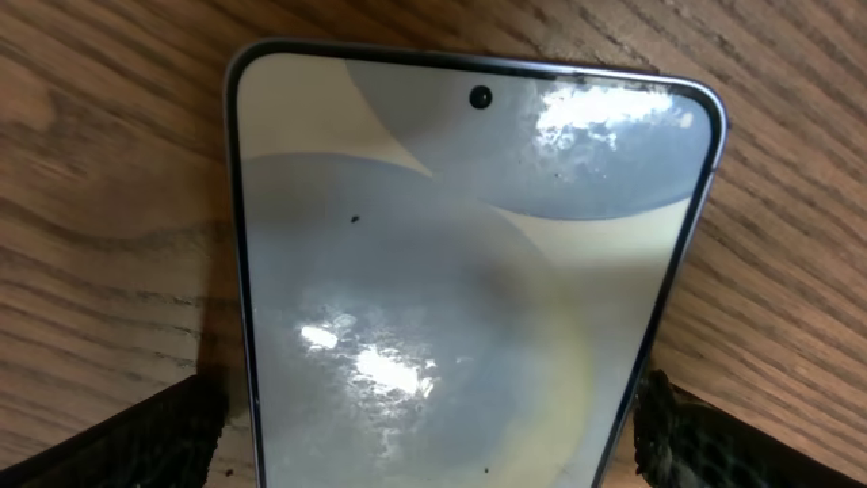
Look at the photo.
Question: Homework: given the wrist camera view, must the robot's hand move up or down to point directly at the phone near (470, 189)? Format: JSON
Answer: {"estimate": "up"}

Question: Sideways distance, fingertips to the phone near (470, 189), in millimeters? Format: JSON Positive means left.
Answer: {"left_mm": -7}

